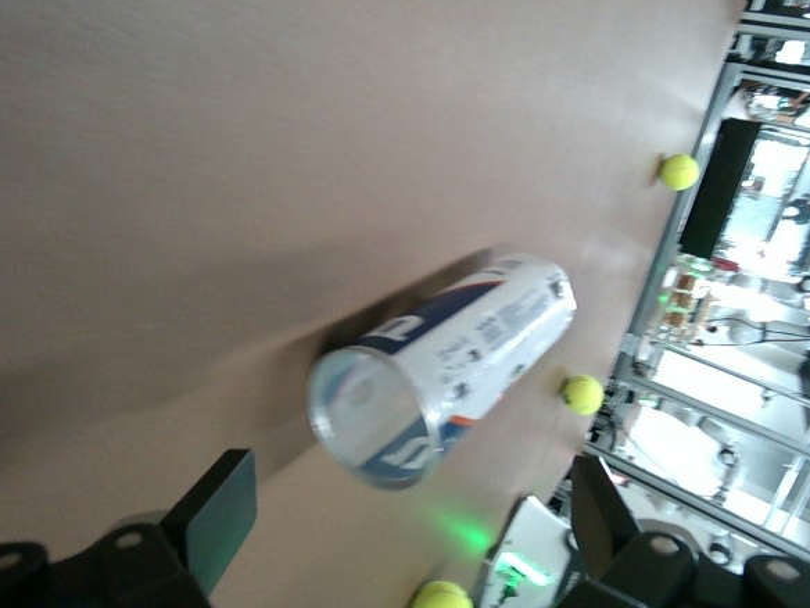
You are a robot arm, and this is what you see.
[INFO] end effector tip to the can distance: 9.9 centimeters
